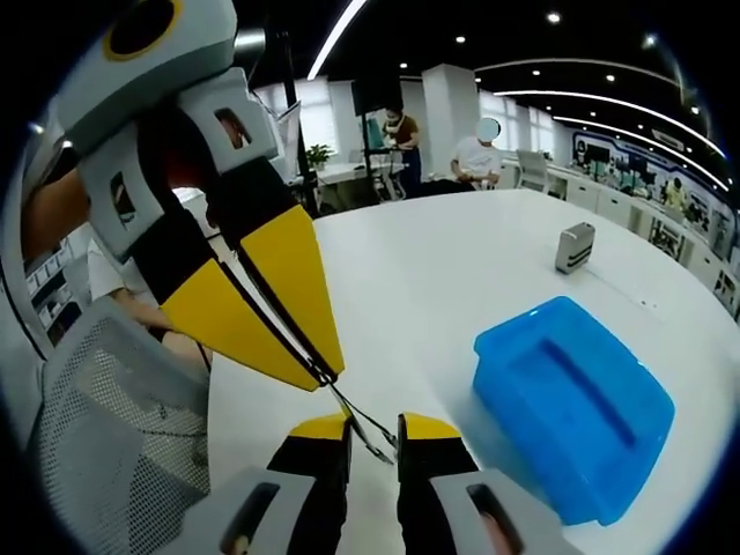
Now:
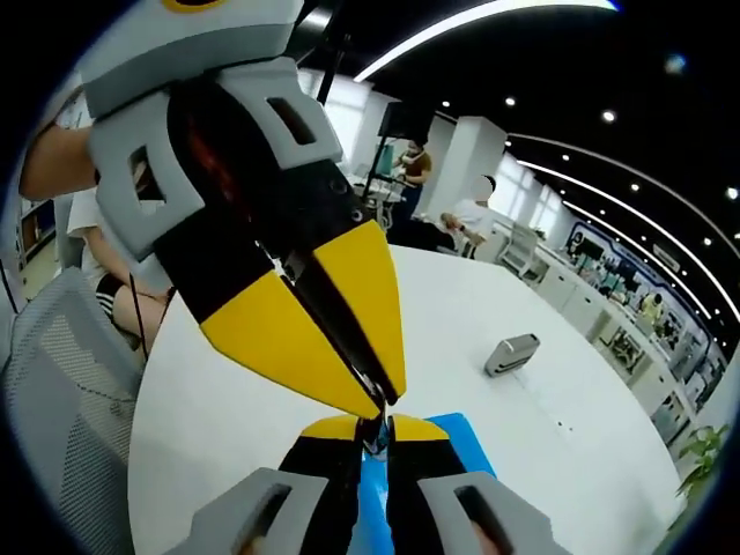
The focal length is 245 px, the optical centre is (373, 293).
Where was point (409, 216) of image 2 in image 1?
[419, 179]
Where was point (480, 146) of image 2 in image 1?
[454, 92]
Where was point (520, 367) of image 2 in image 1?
[587, 259]
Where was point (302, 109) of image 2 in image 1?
moved
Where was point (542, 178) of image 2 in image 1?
[524, 102]
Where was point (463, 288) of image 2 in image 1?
[500, 212]
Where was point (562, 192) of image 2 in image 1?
[548, 108]
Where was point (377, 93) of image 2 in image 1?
[334, 82]
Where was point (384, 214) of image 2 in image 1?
[394, 186]
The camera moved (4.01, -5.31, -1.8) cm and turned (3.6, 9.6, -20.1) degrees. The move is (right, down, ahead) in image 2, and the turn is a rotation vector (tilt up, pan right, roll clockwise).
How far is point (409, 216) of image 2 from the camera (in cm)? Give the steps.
Same point in image 1: (419, 179)
Lens distortion: too large to triangulate
Depth by eye ≈ 238.0 cm
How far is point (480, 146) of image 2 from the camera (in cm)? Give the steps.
Same point in image 1: (454, 92)
Lens distortion: too large to triangulate
Depth by eye ≈ 286.2 cm
